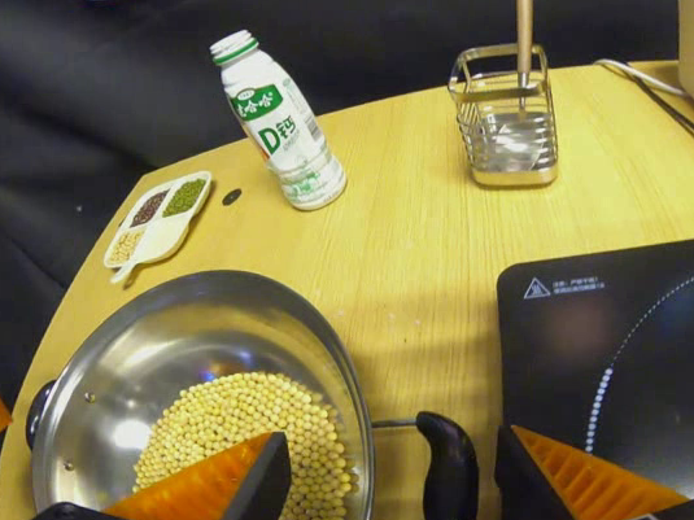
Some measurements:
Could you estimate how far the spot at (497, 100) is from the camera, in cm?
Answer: 26.4
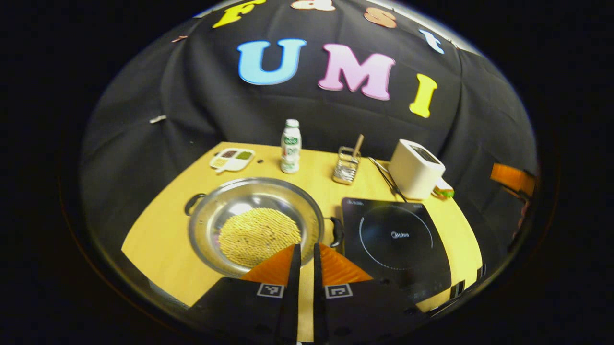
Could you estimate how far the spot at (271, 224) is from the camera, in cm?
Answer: 34.2
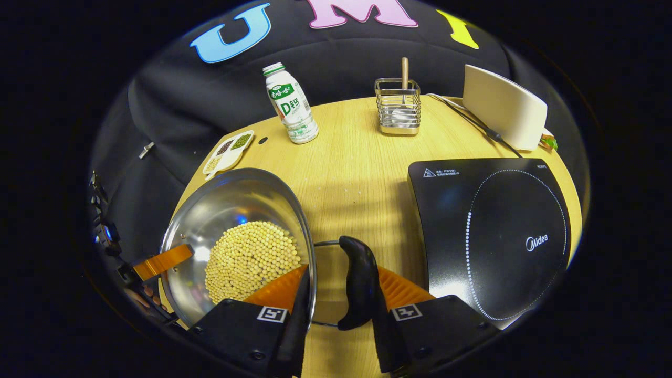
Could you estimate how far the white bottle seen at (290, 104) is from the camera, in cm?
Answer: 24.8
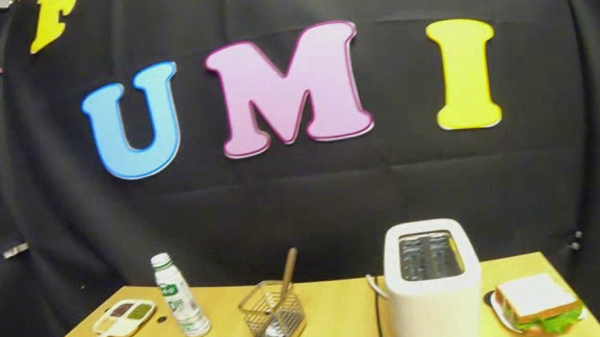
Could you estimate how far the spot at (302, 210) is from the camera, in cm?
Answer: 80.9
